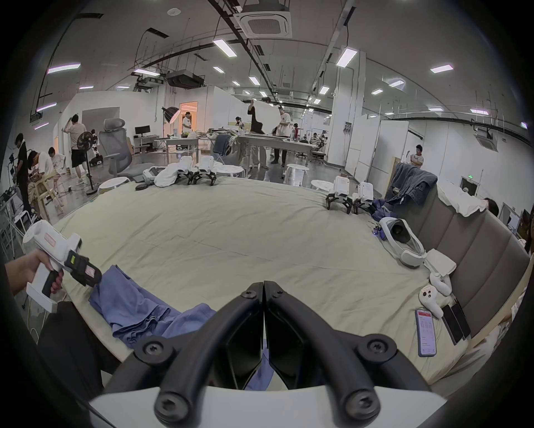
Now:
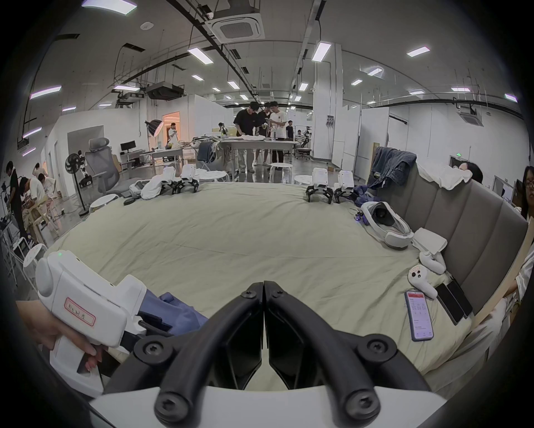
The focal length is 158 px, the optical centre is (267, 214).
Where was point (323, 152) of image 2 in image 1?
[338, 158]
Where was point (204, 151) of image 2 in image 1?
[220, 144]
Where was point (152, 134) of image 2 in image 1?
[168, 120]
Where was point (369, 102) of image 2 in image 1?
[387, 113]
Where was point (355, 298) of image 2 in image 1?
[373, 313]
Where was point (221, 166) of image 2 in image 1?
[235, 160]
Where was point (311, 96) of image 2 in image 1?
[331, 100]
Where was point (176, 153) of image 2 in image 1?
[191, 142]
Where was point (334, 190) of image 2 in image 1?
[353, 200]
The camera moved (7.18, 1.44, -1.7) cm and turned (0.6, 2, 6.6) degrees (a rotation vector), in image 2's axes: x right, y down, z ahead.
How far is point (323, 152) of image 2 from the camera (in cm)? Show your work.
In image 1: (338, 158)
Lens distortion: too large to triangulate
Depth by eye ≈ 545.9 cm
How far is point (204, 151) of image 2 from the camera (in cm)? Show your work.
In image 1: (220, 144)
Lens distortion: too large to triangulate
Depth by eye ≈ 219.4 cm
